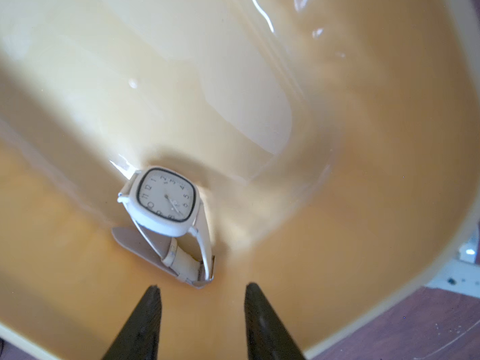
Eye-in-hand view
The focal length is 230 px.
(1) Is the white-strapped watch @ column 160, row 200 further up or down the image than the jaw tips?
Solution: Up.
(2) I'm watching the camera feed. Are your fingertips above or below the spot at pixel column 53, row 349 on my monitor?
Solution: Above.
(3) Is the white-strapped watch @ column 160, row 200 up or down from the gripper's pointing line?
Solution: Up.
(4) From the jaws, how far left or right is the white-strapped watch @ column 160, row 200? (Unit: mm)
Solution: Left by 24mm.
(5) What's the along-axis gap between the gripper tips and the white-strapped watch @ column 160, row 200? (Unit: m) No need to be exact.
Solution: 0.03m.
